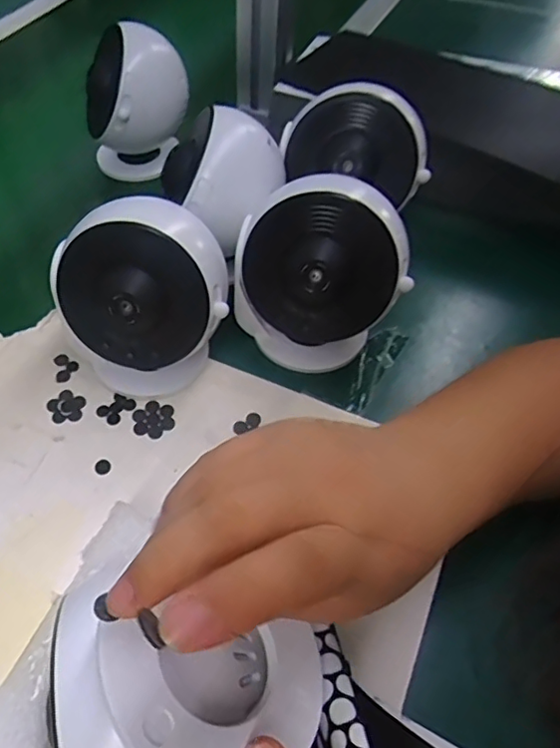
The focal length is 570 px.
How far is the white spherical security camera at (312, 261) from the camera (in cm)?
38.8
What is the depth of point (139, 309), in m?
0.342
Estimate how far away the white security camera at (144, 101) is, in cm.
54.1
